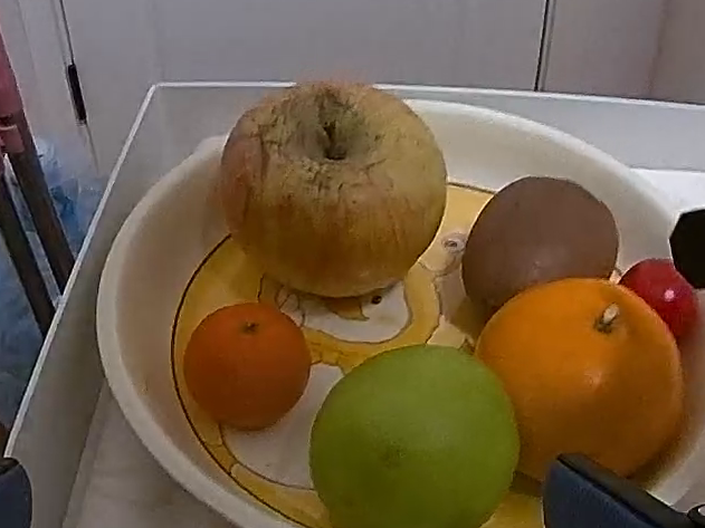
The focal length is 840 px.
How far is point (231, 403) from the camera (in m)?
0.234
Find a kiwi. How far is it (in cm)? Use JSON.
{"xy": [540, 240], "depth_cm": 25.6}
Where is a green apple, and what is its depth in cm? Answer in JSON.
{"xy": [411, 447], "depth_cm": 18.8}
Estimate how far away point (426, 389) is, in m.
0.194
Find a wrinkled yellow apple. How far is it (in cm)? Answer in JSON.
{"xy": [333, 184], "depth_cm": 24.5}
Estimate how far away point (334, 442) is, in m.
0.197
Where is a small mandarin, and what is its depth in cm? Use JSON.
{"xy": [246, 365], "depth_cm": 23.1}
